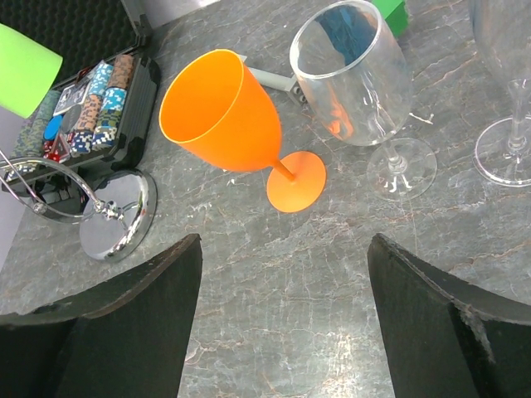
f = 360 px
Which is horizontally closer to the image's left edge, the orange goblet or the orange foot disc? the orange goblet
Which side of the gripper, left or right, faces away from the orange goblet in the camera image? right
